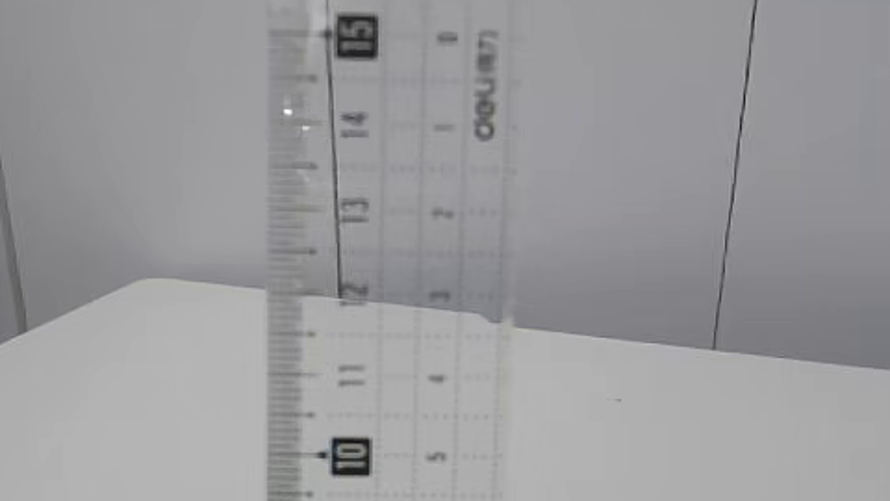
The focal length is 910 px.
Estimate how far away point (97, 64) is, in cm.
102.5
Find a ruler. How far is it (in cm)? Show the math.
Pixel: (390, 86)
Edges: (269, 411), (503, 413)
Span in pixels = √((503 - 269)² + (413 - 411)²) = 234 px
Actual span ≈ 2.9 cm
Depth = focal length · actual span / span in pixels = 910 · 2.9 / 234 = 11.3 cm
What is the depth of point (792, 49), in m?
0.788
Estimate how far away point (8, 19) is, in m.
1.049
